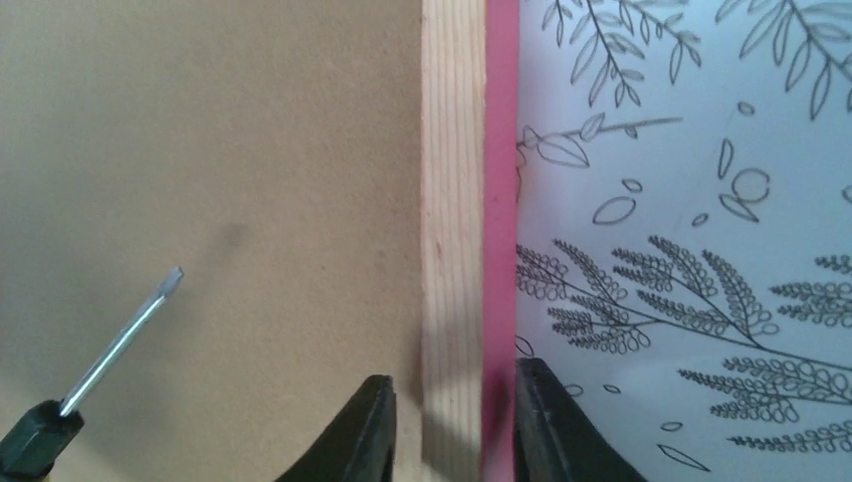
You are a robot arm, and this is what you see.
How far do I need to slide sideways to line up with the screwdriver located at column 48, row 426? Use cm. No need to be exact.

10 cm to the left

